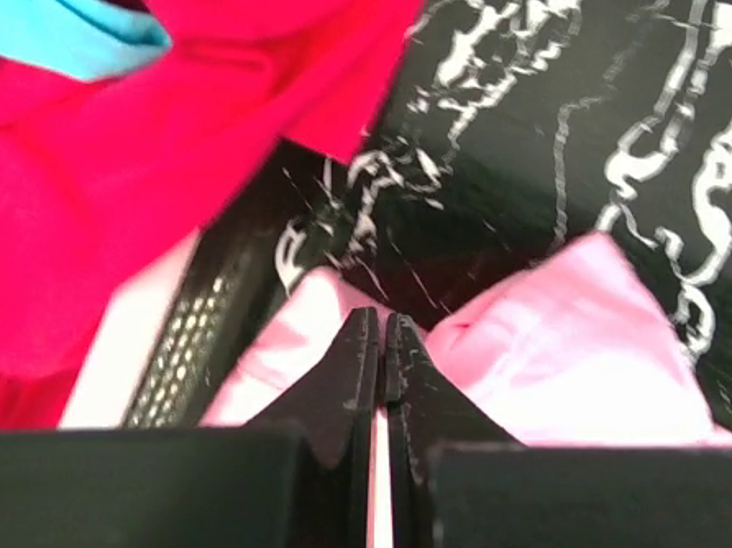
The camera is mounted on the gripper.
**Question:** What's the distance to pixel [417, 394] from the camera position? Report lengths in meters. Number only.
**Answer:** 0.095

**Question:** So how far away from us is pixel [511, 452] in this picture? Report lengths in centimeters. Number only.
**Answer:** 3.4

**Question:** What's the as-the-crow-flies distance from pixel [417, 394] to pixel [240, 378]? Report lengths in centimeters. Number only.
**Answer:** 18.7

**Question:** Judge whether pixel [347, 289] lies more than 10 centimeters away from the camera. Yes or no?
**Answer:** yes

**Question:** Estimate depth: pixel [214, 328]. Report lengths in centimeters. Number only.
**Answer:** 27.4

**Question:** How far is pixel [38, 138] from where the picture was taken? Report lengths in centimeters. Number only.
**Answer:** 17.9

